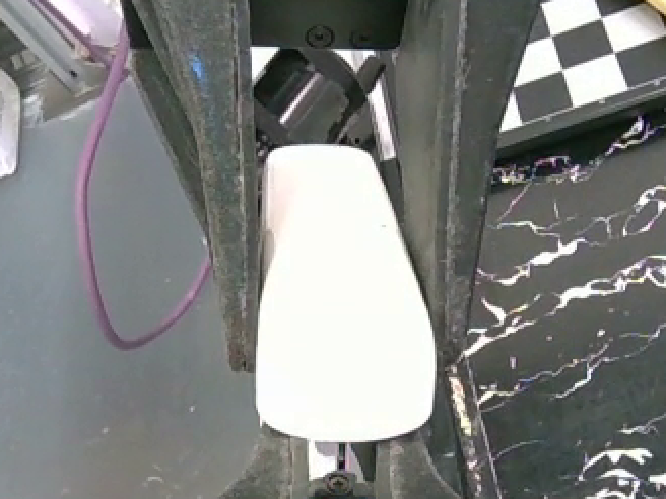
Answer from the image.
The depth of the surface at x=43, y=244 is 722 mm.
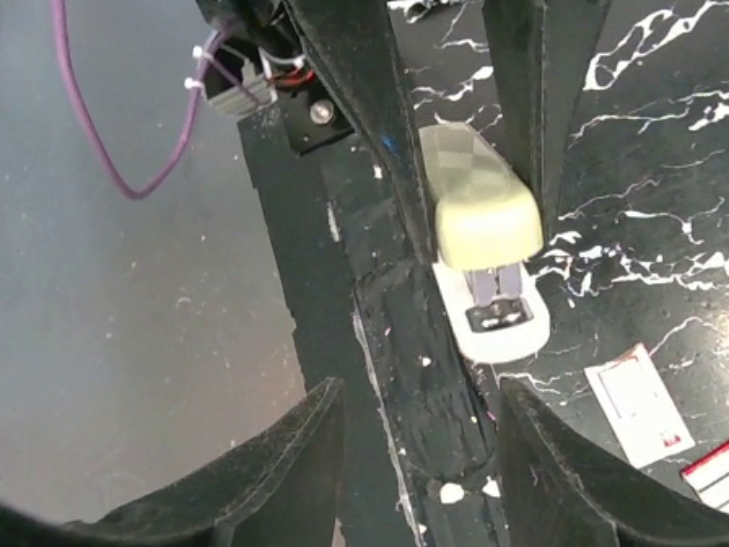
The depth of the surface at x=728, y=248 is 376 mm.
